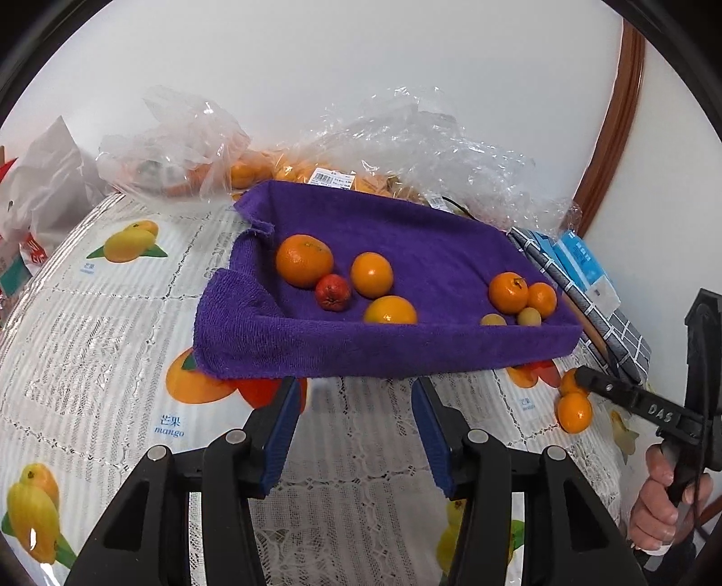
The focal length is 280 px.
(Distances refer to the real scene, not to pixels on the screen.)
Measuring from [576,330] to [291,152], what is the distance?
42.9 cm

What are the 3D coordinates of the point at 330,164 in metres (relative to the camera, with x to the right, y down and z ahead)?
(-0.037, -0.211, 0.353)

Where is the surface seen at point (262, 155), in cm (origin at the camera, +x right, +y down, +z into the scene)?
(-13.6, -22.9, 34.1)

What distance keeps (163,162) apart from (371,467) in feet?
1.023

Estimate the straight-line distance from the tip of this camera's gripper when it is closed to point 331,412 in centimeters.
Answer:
2.8

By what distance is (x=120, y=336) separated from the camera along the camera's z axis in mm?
131

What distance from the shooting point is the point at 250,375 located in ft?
0.461

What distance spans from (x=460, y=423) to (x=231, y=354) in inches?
4.33

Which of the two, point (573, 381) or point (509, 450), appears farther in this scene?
point (573, 381)

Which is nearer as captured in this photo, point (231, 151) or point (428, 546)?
point (428, 546)

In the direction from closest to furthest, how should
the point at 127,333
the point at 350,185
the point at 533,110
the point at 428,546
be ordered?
the point at 428,546, the point at 127,333, the point at 350,185, the point at 533,110

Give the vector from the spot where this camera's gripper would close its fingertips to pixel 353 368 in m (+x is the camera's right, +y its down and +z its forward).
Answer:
(-0.002, -0.003, 0.027)

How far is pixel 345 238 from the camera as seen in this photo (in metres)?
0.274

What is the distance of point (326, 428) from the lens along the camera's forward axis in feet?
0.449

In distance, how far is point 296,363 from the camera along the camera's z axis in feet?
0.474

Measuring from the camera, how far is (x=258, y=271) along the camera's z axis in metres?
0.160

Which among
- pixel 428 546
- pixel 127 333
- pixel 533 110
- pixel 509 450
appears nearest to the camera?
pixel 509 450

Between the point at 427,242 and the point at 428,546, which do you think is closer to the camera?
the point at 428,546

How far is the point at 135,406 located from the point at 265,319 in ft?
0.297

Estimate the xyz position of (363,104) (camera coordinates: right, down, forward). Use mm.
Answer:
(12, -333, 352)

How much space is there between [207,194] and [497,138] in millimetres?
519

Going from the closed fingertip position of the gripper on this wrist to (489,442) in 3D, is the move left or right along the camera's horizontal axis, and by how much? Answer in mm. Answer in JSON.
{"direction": "right", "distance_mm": 41}

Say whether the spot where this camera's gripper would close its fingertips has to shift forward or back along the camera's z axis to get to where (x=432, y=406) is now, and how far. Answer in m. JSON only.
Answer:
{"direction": "back", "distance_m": 0.037}

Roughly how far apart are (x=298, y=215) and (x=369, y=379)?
187 millimetres

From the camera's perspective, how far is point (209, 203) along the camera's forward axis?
0.877ft

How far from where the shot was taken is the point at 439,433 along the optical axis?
0.079 meters

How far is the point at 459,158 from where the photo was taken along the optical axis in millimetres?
411
